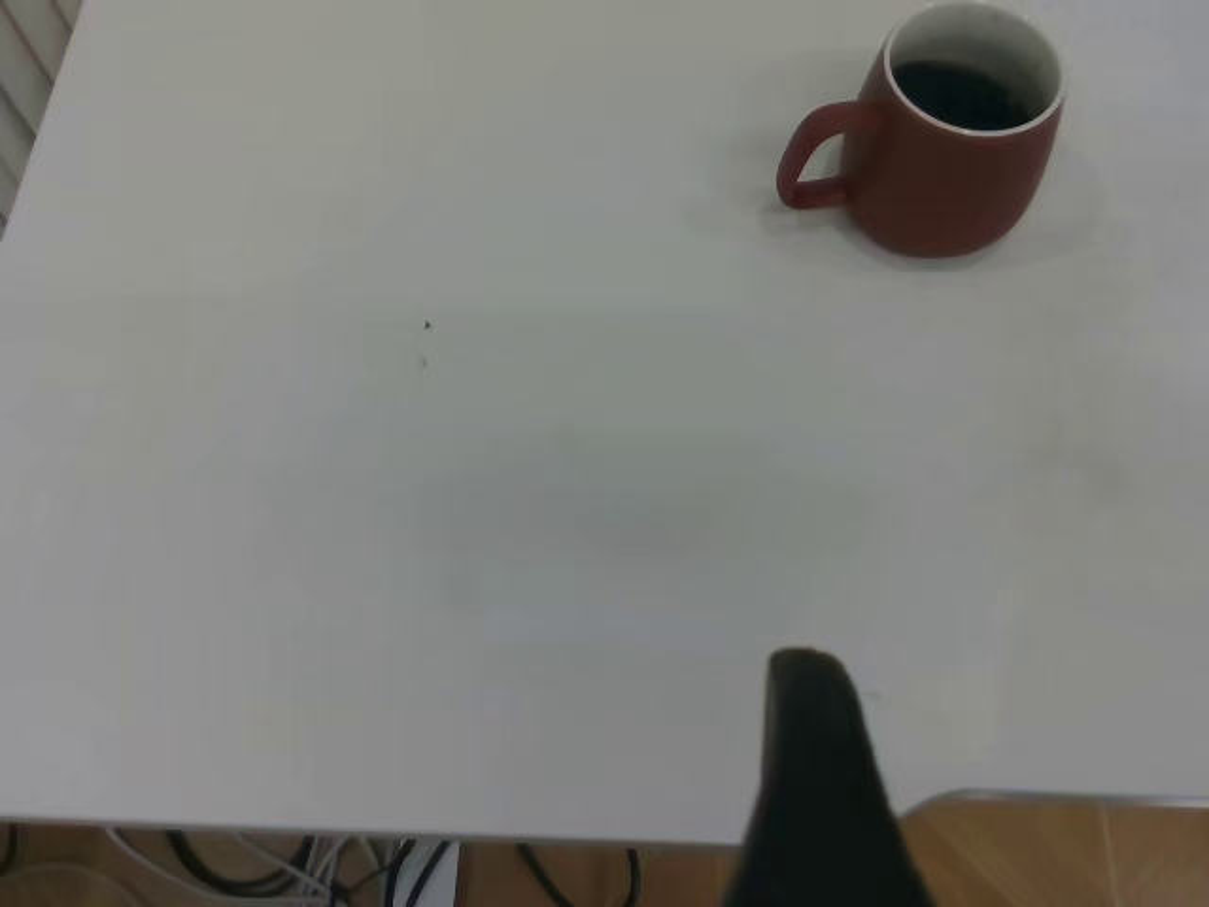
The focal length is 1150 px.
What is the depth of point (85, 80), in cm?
62.5
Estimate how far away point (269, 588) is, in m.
0.499
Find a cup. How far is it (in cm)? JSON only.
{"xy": [934, 188], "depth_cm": 52.0}
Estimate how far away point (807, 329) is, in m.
0.549
